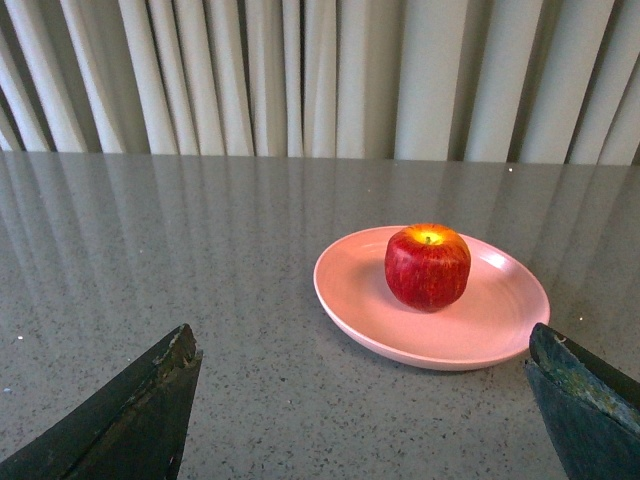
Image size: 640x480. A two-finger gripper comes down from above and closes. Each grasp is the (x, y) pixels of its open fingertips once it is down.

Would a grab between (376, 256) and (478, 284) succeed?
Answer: Yes

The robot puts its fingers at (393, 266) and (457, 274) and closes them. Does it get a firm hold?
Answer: No

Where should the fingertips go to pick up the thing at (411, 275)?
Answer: [[373, 260], [480, 280]]

